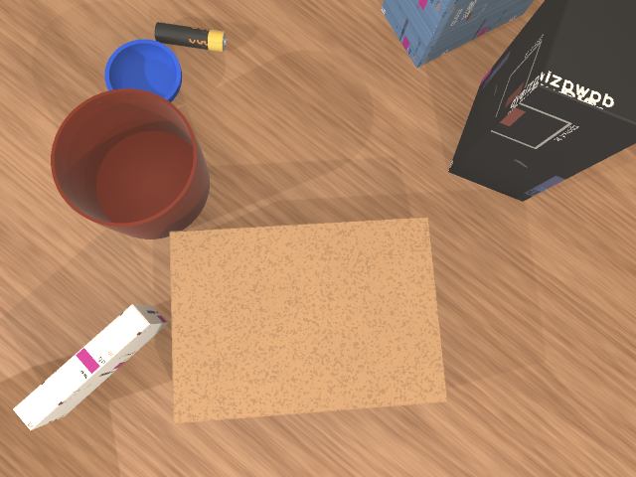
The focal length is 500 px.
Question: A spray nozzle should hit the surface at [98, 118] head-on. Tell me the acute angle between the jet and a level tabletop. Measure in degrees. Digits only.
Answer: 1

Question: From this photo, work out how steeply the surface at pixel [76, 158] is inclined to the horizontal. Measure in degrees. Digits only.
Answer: 88

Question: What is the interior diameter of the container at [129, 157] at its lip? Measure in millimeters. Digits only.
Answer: 82

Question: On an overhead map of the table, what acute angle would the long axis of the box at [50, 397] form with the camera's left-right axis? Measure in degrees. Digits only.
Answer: 43

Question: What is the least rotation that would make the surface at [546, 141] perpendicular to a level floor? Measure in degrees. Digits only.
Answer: 0

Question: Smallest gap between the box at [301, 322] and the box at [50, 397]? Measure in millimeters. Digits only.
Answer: 11

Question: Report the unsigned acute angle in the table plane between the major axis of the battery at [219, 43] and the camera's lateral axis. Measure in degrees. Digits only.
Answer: 7

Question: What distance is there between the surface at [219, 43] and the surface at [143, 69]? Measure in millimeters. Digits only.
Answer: 59

